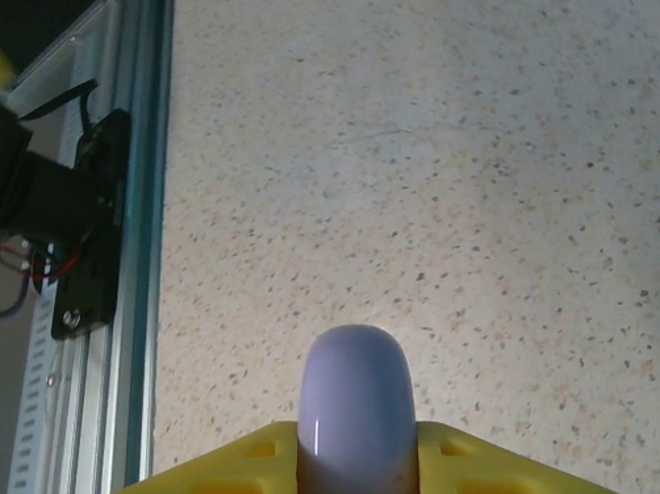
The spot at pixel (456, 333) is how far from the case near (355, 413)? The distance is about 14.8 cm.
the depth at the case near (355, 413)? It's 8.0 cm away.
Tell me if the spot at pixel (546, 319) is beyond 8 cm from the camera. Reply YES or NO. YES.
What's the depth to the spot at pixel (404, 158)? I'd say 26.6 cm.
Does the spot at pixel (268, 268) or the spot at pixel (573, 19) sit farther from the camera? The spot at pixel (268, 268) is deeper.
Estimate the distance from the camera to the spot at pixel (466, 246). Roughly 23.0 cm from the viewpoint.
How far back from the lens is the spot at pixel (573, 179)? Maybe 20.9 cm.
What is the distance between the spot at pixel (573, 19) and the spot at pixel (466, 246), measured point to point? I get 11.6 cm.
